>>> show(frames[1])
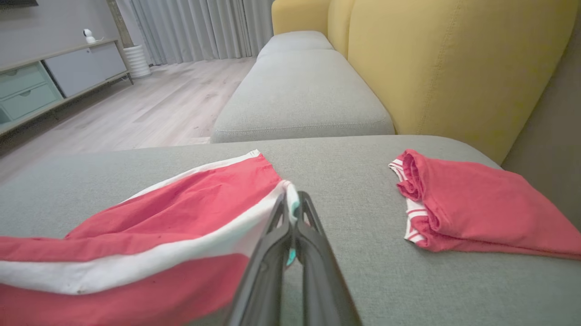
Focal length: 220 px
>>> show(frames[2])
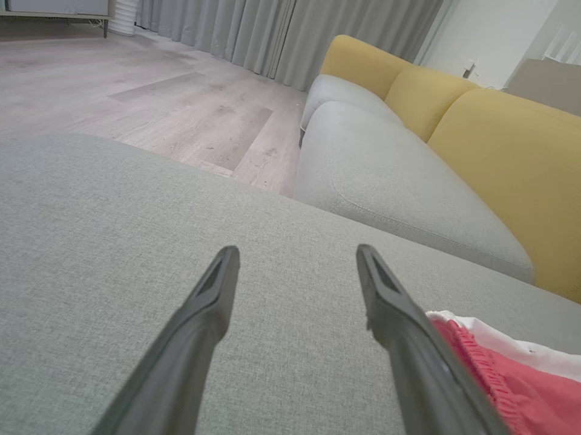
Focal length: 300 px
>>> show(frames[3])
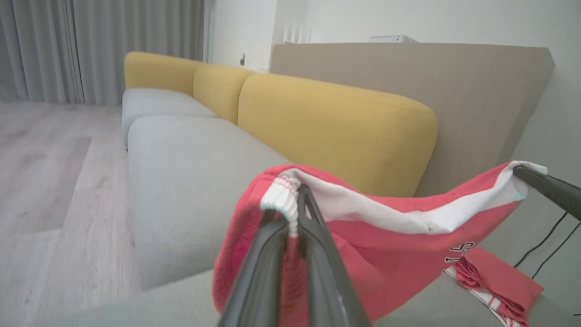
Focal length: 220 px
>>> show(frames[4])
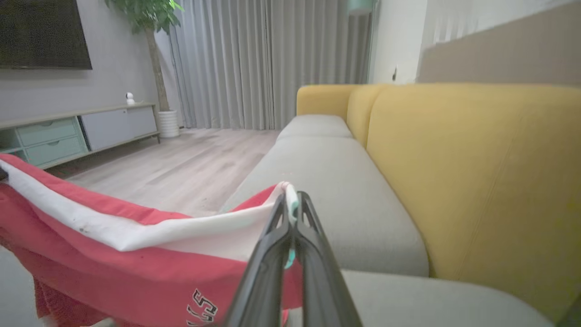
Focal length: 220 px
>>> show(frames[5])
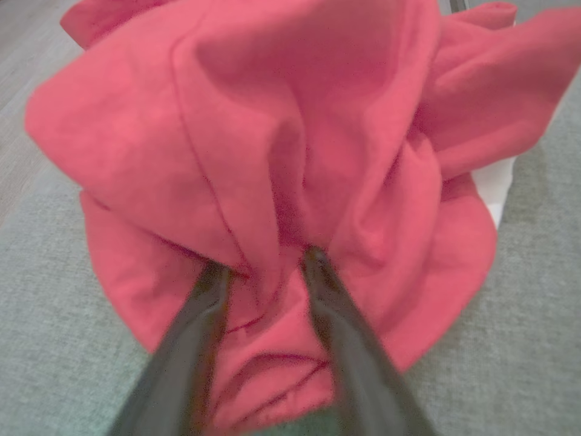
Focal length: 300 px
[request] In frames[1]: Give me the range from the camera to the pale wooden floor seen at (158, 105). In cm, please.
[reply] 195.7 centimetres
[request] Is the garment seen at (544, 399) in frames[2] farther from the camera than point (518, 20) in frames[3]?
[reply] no
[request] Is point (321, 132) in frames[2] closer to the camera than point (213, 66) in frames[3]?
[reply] yes
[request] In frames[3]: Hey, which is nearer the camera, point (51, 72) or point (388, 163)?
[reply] point (388, 163)
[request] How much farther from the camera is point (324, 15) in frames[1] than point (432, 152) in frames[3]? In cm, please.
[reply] 148.5 centimetres
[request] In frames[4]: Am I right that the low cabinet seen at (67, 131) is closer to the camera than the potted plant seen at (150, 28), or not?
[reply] yes
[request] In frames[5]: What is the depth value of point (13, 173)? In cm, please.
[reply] 64.4 centimetres
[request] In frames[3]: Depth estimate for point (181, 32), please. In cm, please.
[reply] 289.5 centimetres
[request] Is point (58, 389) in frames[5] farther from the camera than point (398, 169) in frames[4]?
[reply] no
